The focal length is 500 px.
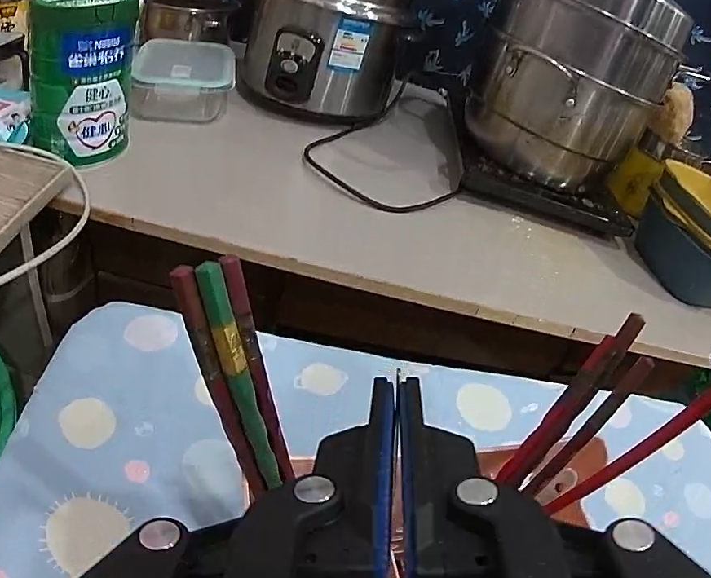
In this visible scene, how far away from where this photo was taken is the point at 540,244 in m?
0.63

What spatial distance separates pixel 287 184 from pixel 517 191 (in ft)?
1.01

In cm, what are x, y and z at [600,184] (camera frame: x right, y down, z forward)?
(36.9, -15.6, 68.1)

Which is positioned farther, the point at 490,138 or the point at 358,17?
the point at 490,138

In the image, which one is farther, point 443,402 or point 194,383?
point 443,402

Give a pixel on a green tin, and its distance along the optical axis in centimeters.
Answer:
(81, 74), 42.5 centimeters

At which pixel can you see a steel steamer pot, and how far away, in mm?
[576, 66], 536 mm

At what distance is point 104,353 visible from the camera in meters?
0.39

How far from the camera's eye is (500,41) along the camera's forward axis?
1.952 feet

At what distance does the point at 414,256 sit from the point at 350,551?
0.47 metres

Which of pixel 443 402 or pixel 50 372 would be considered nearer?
pixel 50 372

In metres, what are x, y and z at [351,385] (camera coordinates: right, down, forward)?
(-0.004, 0.082, 0.424)

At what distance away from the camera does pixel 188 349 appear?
0.41 m

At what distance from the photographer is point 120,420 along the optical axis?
0.34 m

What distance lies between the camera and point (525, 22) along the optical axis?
55.2cm

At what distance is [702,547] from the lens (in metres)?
0.34

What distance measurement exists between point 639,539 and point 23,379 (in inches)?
28.01

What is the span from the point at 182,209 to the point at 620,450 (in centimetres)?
50.1

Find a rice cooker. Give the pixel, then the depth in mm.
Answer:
(328, 29), 609 mm

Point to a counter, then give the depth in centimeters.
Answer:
(250, 188), 54.9 centimeters

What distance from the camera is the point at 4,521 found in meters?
0.25
